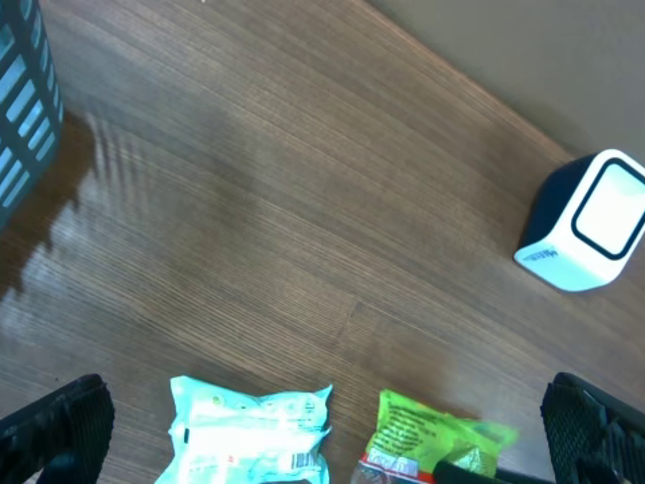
1. How far back from the lens is the point at 566,207?
about 39.9 cm
2. Say the depth of the point at 356,215.
about 40.7 cm
3. In this image, is the point at 210,452 over 77 cm away from the camera? Reply YES or NO.
NO
4. Depth reading at the point at 79,207?
about 33.8 cm
5. Find the distance between the point at 527,131 and the camera.
about 48.8 cm
6. I want to know how far the point at 566,207 is from the point at 356,215.
about 19.5 cm
